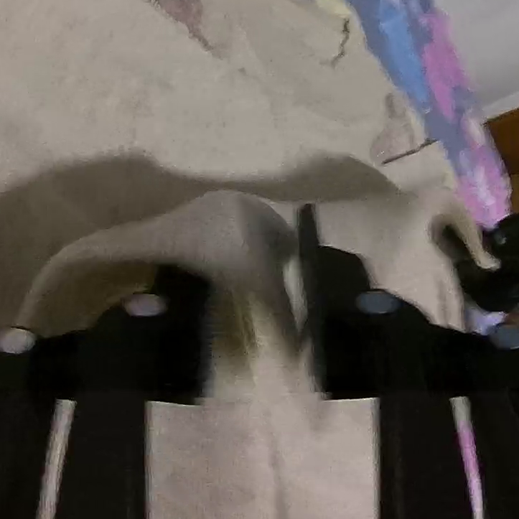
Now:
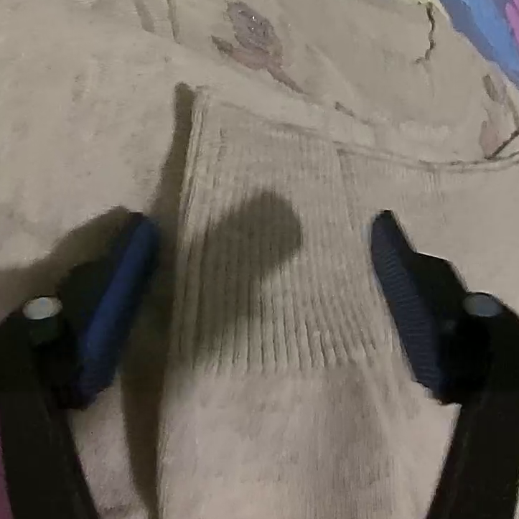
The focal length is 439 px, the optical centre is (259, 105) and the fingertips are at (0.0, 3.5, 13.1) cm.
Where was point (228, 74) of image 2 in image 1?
[151, 12]
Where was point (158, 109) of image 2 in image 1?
[85, 19]
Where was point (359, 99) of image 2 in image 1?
[263, 71]
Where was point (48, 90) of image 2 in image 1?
out of view
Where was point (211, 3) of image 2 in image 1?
out of view
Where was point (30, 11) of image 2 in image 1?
out of view
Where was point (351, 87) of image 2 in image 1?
[258, 59]
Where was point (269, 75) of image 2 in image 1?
[186, 28]
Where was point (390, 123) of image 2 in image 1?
[288, 101]
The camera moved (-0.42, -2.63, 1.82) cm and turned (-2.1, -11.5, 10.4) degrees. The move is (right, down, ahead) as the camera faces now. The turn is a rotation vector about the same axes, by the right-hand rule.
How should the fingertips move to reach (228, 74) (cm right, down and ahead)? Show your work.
Same point in image 1: (151, 12)
Lens distortion: small
With the camera's turn undone = (151, 12) rotated by (2.1, 11.5, -10.4) degrees = (224, 11)
Disparity in y = 11 − 74 = -63 px
Pixels from centre = 11 − 105 = -94 px
Depth = (focal length × move down − pixels from centre × move ahead) / disparity = (439 × (-2.63) − (-94) × 1.82) / (-63) = (-1154.57 − (-171.08)) / (-63) = -983.49 / (-63) = 15.6 cm
Right of the camera = (x − centre x) × depth / focal length = (228 − 259) × 15.6 / 439 = -1.1 cm
Down from the camera = (y − centre y) × depth / focal length = (74 − 105) × 15.6 / 439 = -1.1 cm
Offset = (right, down, depth) − fingertips = (-1.1, -1.1, 15.6) − (0.0, 3.5, 13.1) = (-1.1, -4.6, 2.5) cm
Between the fingers? no
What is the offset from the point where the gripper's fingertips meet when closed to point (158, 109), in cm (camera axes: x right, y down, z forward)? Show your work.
Same point in image 1: (85, 19)
Lens distortion: significant, but it mostly cancels in the depth
With the camera's turn undone = (85, 19) rotated by (2.1, 11.5, -10.4) degrees = (166, 31)
Disparity in y = 31 − 109 = -78 px
Pixels from centre = 31 − 105 = -74 px
Depth = (focal length × move down − pixels from centre × move ahead) / disparity = (439 × (-2.63) − (-74) × 1.82) / (-78) = (-1154.57 − (-134.68)) / (-78) = -1019.89 / (-78) = 13.1 cm
Right of the camera = (x − centre x) × depth / focal length = (158 − 259) × 13.1 / 439 = -3.0 cm
Down from the camera = (y − centre y) × depth / focal length = (109 − 105) × 13.1 / 439 = 0.1 cm
Offset = (right, down, depth) − fingertips = (-3.0, 0.1, 13.1) − (0.0, 3.5, 13.1) = (-3.0, -3.4, 0.0) cm
Between the fingers? no
